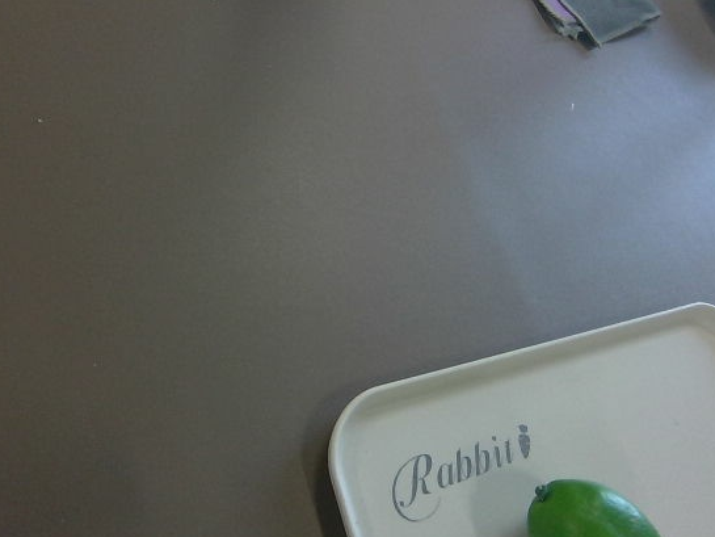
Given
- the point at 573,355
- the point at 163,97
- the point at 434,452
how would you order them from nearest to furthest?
the point at 434,452, the point at 163,97, the point at 573,355

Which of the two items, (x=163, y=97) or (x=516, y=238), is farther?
(x=516, y=238)

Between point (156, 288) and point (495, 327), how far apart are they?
0.187m

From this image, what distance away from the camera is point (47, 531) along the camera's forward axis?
23.3 cm

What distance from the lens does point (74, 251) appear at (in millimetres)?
282

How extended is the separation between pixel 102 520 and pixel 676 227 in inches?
16.33

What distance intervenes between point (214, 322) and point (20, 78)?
16.4cm

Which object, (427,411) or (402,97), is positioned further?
(402,97)

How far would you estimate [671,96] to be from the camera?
527 millimetres

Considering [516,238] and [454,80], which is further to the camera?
[454,80]

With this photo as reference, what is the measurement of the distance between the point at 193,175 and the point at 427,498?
20.1cm

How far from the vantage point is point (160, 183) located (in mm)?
314

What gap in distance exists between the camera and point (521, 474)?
31.7cm

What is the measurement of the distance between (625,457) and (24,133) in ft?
1.186

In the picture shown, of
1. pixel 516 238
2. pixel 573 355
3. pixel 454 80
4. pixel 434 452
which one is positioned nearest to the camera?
pixel 434 452

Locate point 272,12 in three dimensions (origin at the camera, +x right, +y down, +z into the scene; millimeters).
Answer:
(-56, -168, 395)

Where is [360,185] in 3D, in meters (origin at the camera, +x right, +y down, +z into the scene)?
(0.002, -0.049, 0.361)

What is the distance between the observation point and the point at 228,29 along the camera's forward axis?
0.376m

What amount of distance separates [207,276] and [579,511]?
202mm

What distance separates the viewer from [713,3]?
2.082ft

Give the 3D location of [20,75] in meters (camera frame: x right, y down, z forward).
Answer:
(-0.175, -0.100, 0.310)

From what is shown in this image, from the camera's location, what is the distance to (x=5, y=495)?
0.233 m

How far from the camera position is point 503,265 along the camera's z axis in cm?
37.5
